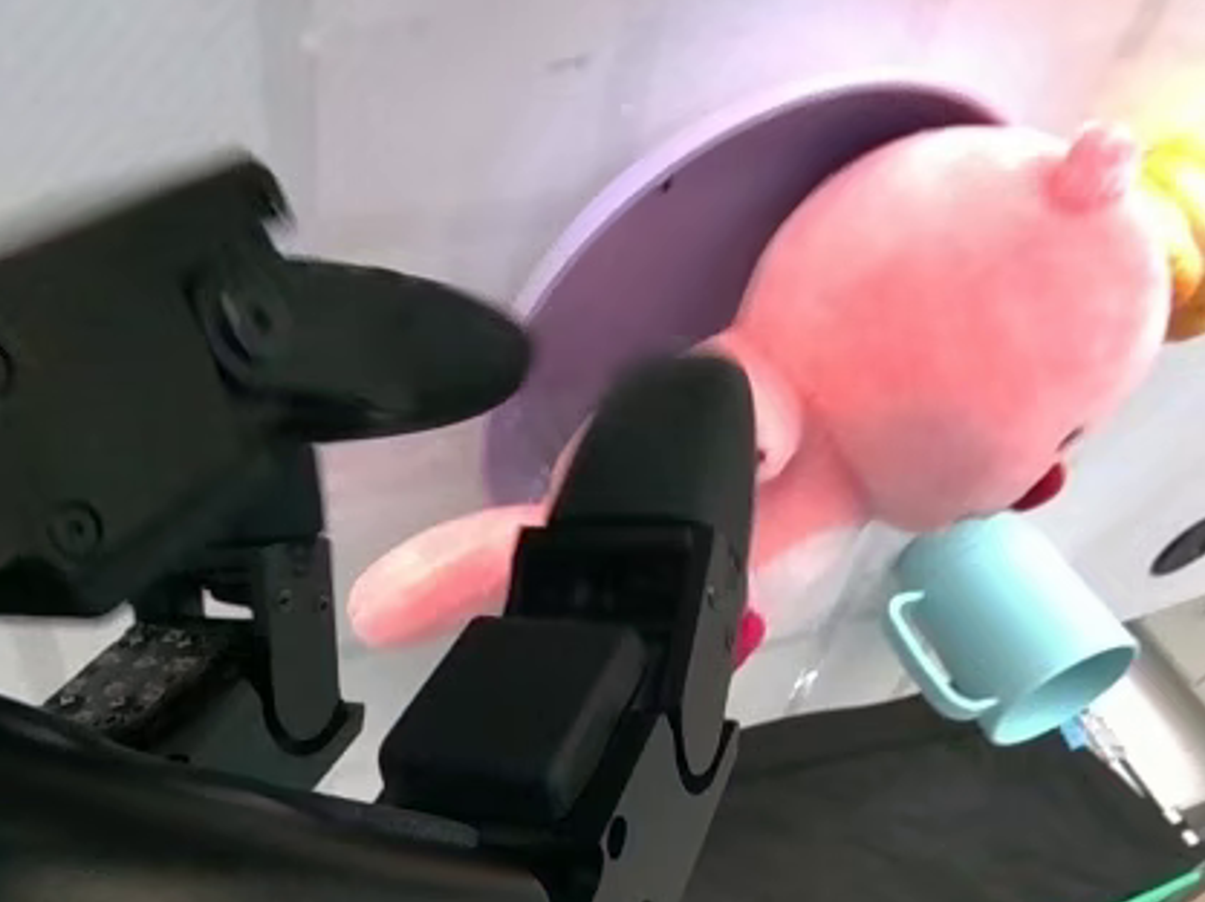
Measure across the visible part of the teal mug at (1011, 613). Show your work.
Actual span ~ 8.8 cm
Edges: (923, 691), (1067, 565)
Apparent span = sqrt((1067 - 923)**2 + (691 - 565)**2) = 191 px
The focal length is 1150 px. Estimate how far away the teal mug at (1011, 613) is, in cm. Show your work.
Distance from the camera = focal length * actual span / apparent span = 1150 * 8.8 / 191 = 53.0 cm
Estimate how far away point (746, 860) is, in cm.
97.0
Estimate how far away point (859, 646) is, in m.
0.611
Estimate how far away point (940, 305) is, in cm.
27.1
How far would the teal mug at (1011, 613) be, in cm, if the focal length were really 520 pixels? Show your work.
Distance from the camera = focal length * actual span / apparent span = 520 * 8.8 / 191 = 24.0 cm
